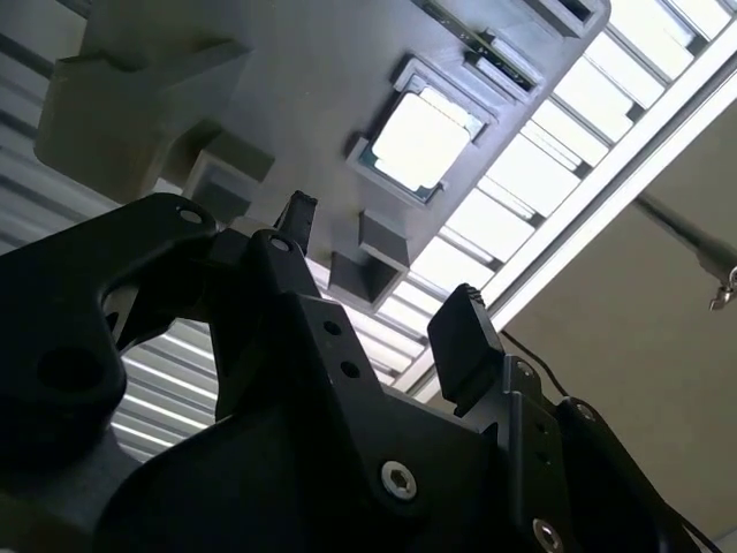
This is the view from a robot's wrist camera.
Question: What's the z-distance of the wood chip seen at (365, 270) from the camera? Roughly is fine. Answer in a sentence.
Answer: I can't find the wood chip in this picture.

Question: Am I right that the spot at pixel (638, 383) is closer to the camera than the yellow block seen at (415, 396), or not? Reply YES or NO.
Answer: I can't answer that: there isn't a yellow block in the photo.

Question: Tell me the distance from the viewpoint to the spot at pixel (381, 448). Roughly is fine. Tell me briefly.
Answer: Estimated at 65 mm.

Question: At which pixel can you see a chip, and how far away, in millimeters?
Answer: (419, 141), 242 mm

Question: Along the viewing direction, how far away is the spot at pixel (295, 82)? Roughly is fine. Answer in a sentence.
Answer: Its depth is about 240 mm.

